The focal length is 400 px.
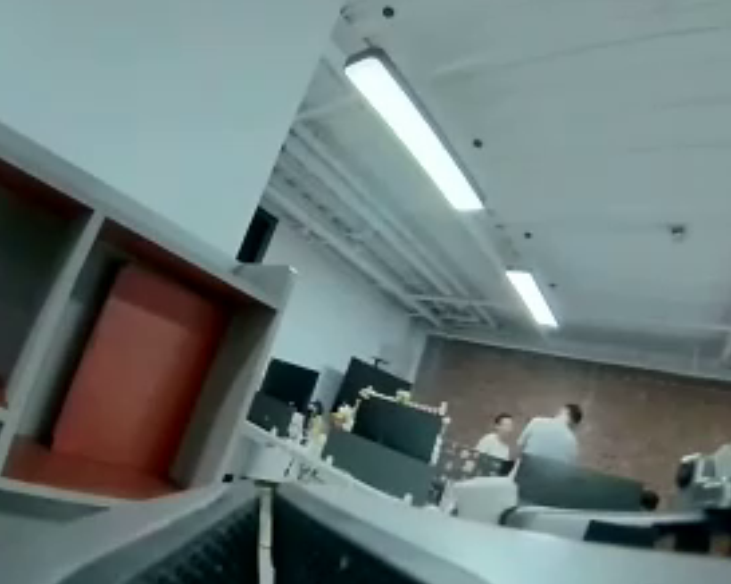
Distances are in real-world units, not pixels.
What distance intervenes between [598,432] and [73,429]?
5.45 meters

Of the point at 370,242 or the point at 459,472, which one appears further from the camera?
the point at 370,242

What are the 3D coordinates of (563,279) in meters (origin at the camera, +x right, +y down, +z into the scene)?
(1.996, -0.115, 4.041)

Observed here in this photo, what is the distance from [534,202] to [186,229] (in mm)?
2970

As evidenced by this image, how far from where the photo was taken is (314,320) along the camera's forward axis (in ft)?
14.51

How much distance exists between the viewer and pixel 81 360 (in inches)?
15.85

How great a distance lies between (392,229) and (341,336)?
5.195ft

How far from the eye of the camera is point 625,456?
14.139ft

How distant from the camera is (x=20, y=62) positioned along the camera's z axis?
33.0 centimetres

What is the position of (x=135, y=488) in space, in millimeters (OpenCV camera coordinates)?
(-264, 242, 401)

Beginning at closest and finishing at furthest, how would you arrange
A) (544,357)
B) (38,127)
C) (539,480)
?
(38,127) → (539,480) → (544,357)

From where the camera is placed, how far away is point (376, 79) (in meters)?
1.63

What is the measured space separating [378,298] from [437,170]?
3.15 m

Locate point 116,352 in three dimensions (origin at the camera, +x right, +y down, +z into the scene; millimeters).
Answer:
(-306, 78, 434)

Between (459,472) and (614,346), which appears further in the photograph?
(614,346)

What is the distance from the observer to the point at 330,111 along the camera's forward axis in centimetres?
238.7

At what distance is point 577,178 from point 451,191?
97.7 cm

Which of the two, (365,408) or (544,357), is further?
(544,357)

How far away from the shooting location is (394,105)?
1778 mm

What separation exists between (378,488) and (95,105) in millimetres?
2500

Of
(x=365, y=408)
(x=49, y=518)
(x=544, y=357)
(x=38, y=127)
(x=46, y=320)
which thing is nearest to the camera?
(x=46, y=320)

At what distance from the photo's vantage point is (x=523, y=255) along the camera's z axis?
3.87m

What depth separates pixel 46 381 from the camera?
0.39m
